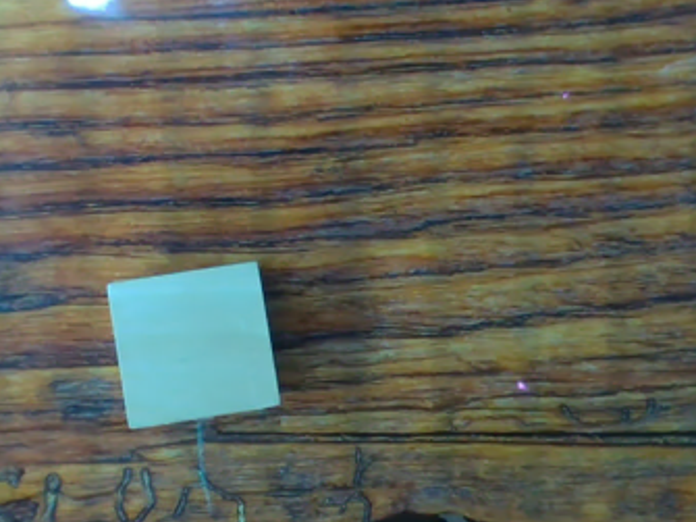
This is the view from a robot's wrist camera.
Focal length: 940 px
Q: Depth estimate for the surface at (674,516), please. A rough figure will do. Reply in plain English.
A: Roughly 0.44 meters.
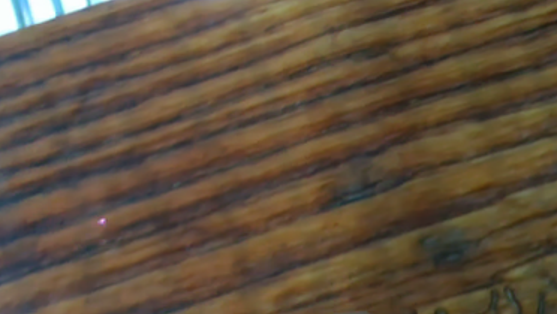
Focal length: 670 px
Q: Depth estimate for the surface at (29,41), please. A rough figure will do. Reply in plain English.
A: Roughly 0.40 meters.
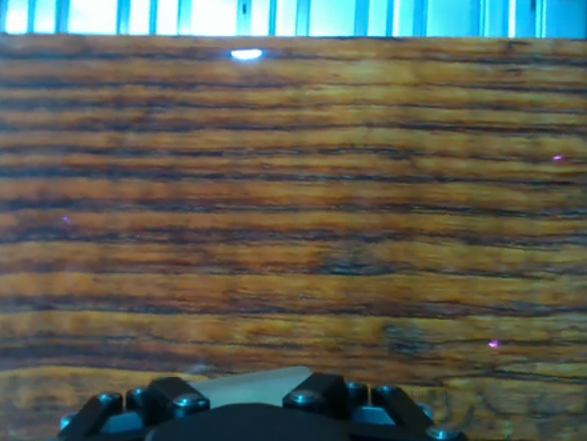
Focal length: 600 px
Q: Depth estimate for the surface at (24,188), please. A rough figure will do. Reply in plain English.
A: Roughly 0.39 meters.
